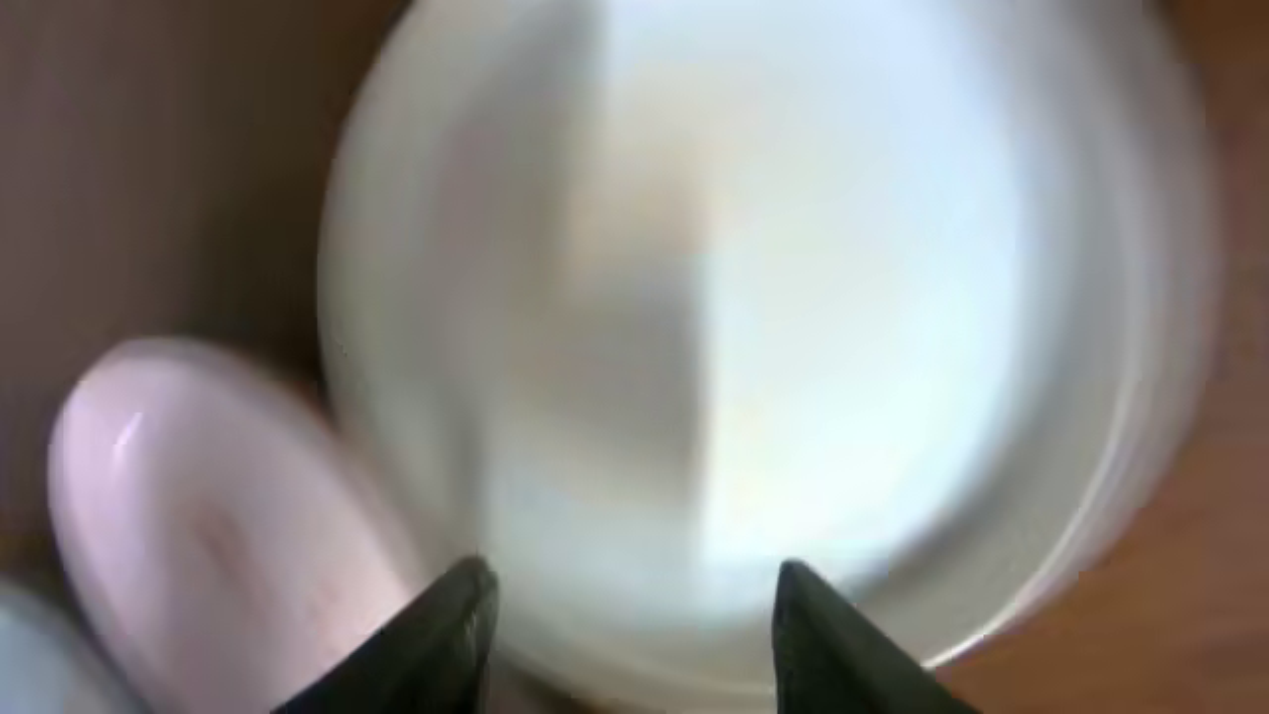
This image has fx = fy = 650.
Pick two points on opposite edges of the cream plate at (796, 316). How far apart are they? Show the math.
Real size: about 25.1 cm
Edge pixels: (326, 357), (1200, 357)
Apparent size = 1200 - 326 = 874 px
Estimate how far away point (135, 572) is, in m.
0.28
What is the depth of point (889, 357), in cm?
14.9
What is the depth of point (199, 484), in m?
0.26
